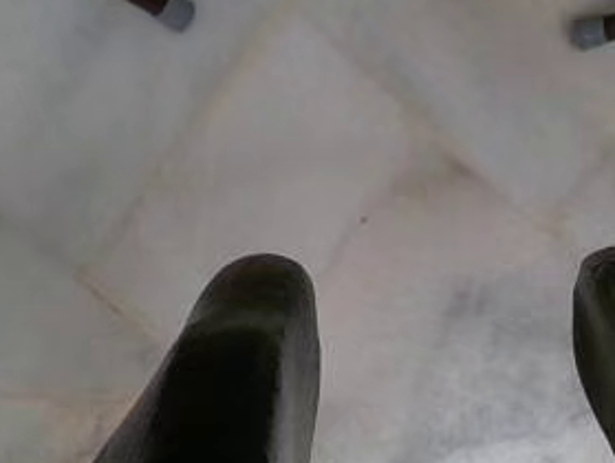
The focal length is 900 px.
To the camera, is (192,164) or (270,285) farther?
(192,164)

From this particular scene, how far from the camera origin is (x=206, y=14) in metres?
0.709

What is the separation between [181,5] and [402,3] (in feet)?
0.579

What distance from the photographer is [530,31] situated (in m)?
0.723

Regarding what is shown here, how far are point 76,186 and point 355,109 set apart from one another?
223mm

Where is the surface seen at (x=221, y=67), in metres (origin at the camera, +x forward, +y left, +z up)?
(0.703, 0.067, 0.128)

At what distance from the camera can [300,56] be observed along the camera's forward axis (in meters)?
0.708

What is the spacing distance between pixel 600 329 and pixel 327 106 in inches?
24.50

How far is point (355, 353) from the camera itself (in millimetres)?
675

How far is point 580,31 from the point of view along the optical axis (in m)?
0.716

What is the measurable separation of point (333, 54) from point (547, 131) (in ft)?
0.600

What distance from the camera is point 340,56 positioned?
71.0cm

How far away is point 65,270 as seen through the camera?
26.59 inches

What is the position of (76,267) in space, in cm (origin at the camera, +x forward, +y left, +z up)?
(67.6, 17.2, -2.8)

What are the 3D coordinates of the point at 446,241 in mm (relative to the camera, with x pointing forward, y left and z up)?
(691, -109, -8)

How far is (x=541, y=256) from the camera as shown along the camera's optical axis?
69.4 centimetres

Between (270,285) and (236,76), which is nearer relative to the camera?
(270,285)

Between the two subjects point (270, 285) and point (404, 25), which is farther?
point (404, 25)

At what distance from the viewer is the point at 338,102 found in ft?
2.309

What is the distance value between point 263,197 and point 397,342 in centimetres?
15.2

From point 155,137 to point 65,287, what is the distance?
13.2 cm
